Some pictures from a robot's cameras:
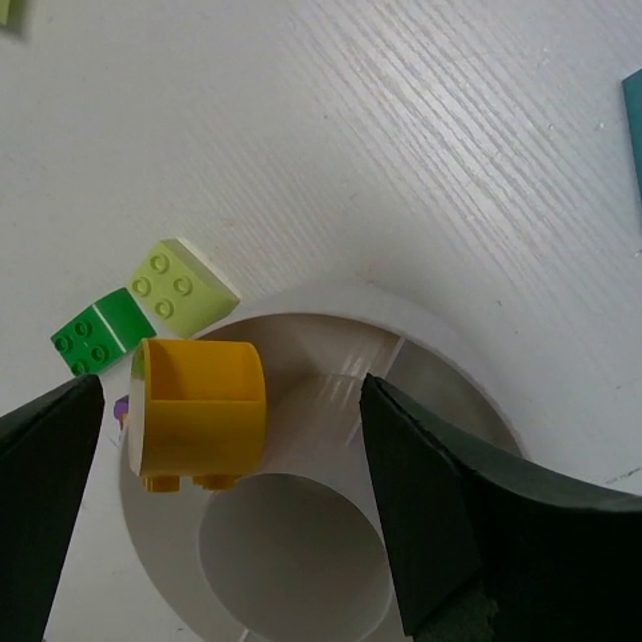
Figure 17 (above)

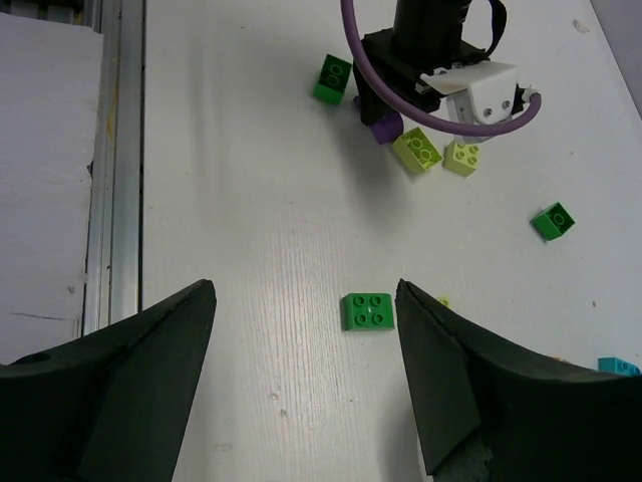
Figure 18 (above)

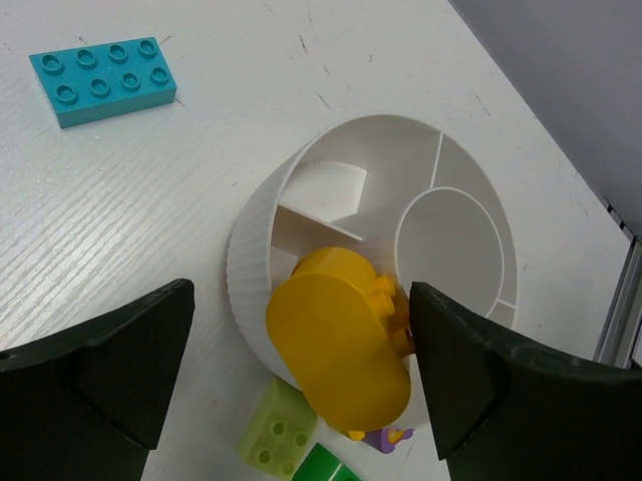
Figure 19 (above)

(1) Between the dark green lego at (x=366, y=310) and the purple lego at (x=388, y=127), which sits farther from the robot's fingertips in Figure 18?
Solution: purple lego
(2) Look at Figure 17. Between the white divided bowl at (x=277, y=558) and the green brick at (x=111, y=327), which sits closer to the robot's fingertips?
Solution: white divided bowl
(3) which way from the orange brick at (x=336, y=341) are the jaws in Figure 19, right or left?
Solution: left
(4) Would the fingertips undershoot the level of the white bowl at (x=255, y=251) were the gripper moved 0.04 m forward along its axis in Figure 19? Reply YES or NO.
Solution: NO
